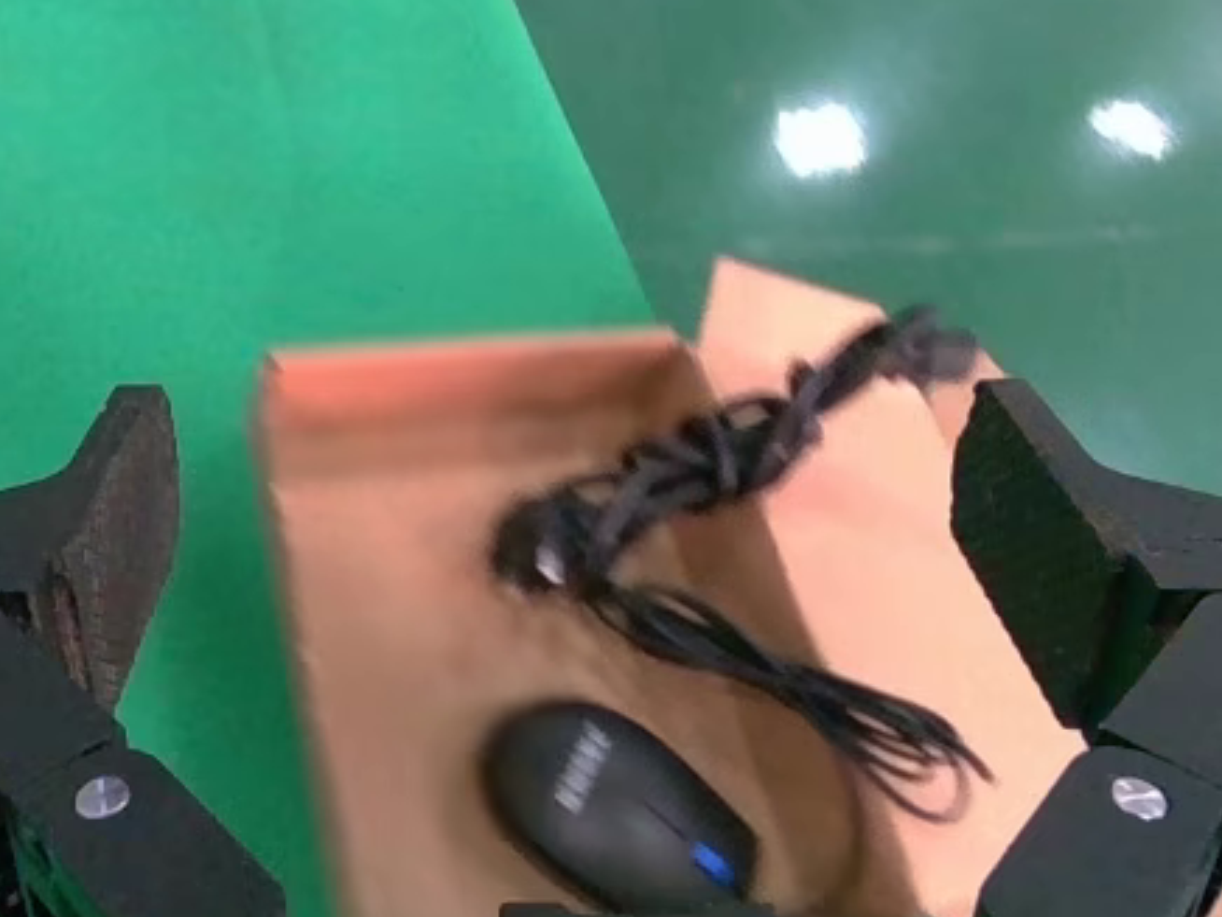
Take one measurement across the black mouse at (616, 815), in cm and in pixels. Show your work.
Real span ≈ 5.8 cm
Edges: (561, 878), (673, 752)
Apparent span = √((673 − 561)² + (878 − 752)²) = 169 px
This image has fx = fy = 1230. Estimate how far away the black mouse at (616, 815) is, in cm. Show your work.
Distance from the camera = focal length × real span ÷ apparent span = 1230 × 5.8 ÷ 169 = 42.2 cm
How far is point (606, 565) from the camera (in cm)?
46.2
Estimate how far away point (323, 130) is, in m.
0.58
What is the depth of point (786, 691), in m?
0.45
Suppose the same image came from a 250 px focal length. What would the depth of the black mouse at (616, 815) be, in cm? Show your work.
Distance from the camera = focal length × real span ÷ apparent span = 250 × 5.8 ÷ 169 = 8.6 cm
